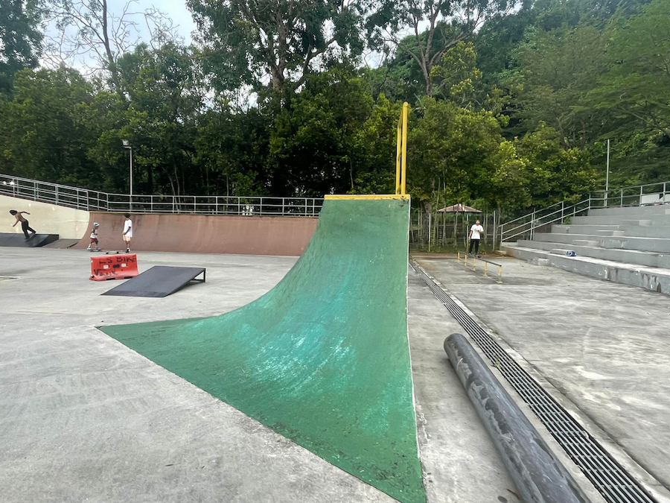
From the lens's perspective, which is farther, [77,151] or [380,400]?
[77,151]

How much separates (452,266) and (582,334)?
8.90 metres

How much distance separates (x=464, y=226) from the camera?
73.2 feet

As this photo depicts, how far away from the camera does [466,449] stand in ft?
7.64

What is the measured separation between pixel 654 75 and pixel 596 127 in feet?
22.7

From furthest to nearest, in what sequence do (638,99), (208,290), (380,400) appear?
(638,99) > (208,290) > (380,400)

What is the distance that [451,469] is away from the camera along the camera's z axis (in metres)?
2.13

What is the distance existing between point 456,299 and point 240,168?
16096 millimetres

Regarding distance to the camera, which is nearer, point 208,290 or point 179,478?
point 179,478

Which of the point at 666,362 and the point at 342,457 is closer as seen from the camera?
the point at 342,457

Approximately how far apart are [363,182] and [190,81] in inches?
439

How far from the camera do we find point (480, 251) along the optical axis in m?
19.9

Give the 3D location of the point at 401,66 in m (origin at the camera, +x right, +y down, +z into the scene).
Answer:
(6.26, -17.22, 36.21)

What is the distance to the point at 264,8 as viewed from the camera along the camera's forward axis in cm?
2098

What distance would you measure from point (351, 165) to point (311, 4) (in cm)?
904

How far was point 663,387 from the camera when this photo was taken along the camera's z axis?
10.6 feet

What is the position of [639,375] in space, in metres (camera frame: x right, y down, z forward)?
(2.78, 1.13, 3.48)

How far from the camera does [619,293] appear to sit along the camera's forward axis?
792 centimetres

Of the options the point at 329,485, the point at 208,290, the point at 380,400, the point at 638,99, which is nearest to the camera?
the point at 329,485

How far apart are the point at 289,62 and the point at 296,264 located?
19.3 metres

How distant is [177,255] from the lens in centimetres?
1672

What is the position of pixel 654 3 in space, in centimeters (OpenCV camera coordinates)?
(1439, -1115, 1713)

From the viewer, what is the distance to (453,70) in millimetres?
25071
